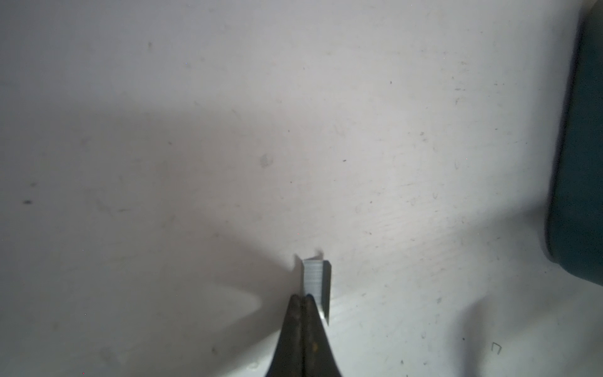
[request] Could you estimate how far the surface at (333, 106) is from the camera? Round it. Say it as you would aloud.
[reply] Nine centimetres
[request] ok so the surface at (155, 226) and the surface at (517, 65), which one is further away from the camera in this shot
[reply] The surface at (517, 65)
[request] distance from camera to the surface at (180, 228)? Round it. Say it as you would aloud.
[reply] Eight centimetres
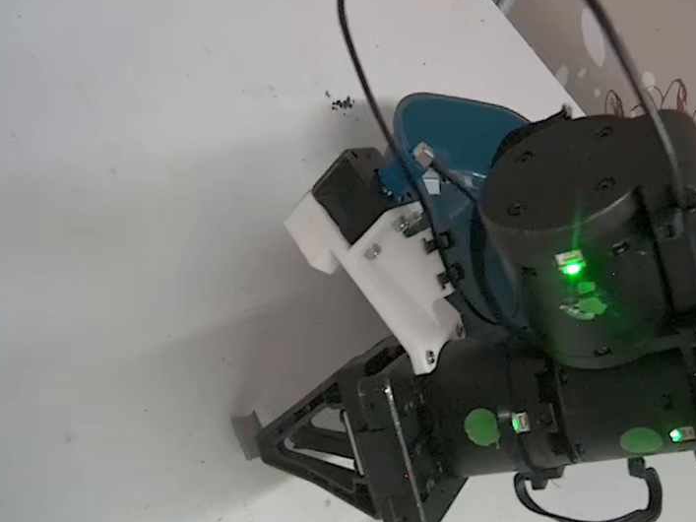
[request] Could you estimate how far the surface at (207, 214) is from the camera? Round it. Say it as you would aloud.
[reply] Forty-five centimetres
[request] ok so the surface at (348, 452) and the surface at (538, 250), which one is further away from the camera in this shot
[reply] The surface at (348, 452)
[request] distance from camera to the surface at (264, 349)? Round it. Say it as you would aloud.
[reply] Forty-one centimetres
